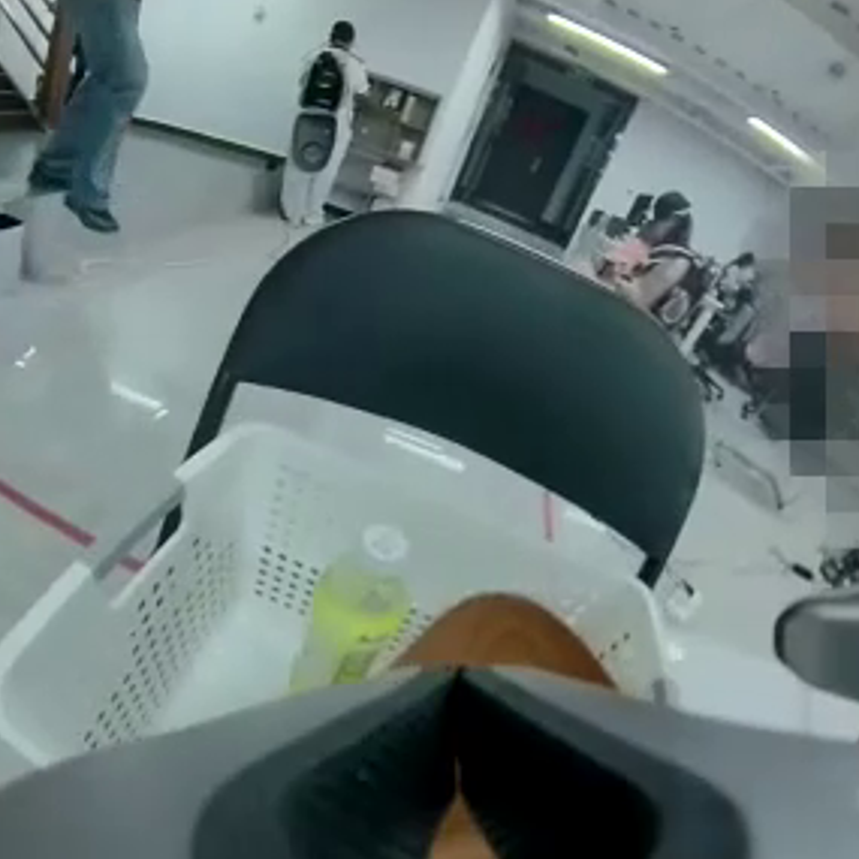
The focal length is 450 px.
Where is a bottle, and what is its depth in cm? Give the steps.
Position in the image: (363, 607)
Opposite edges: (315, 599), (405, 624)
Apparent span = sqrt((405 - 315)^2 + (624 - 599)^2) = 93 px
Physical span: about 6.1 cm
Distance from the camera = focal length * physical span / apparent span = 450 * 6.1 / 93 = 29.5 cm
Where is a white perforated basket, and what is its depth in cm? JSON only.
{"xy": [103, 664], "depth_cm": 21.0}
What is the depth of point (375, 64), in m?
3.106
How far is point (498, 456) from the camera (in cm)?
40.4
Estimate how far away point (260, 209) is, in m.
3.140
